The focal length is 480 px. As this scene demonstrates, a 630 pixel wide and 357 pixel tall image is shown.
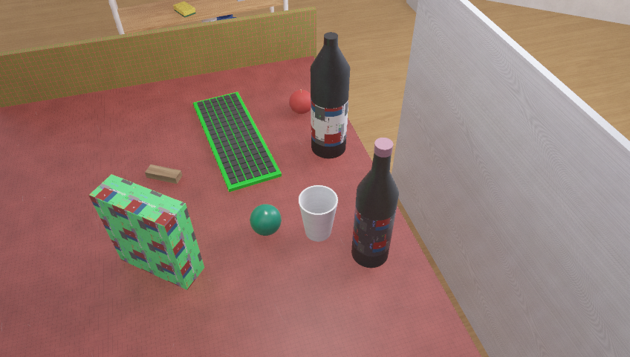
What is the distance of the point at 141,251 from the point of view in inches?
35.98

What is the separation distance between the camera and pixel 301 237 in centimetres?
102.9

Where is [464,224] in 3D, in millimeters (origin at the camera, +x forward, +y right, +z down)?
(1546, 479, 146)

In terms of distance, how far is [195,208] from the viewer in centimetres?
108.8

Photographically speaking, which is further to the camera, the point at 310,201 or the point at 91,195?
the point at 310,201

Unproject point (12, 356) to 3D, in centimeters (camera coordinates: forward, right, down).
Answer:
(84.9, -53.3, 31.3)

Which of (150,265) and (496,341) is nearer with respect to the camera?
(150,265)

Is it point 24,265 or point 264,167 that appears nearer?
point 24,265

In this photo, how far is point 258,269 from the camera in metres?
0.974

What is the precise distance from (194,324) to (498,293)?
945 mm

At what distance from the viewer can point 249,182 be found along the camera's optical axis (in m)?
1.126

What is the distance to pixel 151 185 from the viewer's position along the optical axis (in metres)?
1.138

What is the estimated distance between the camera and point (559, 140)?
3.444 ft

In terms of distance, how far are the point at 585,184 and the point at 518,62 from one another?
0.319 m

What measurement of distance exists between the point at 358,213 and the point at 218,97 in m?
0.659

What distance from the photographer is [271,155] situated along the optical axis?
1192 millimetres

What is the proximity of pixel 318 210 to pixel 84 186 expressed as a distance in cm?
56.2
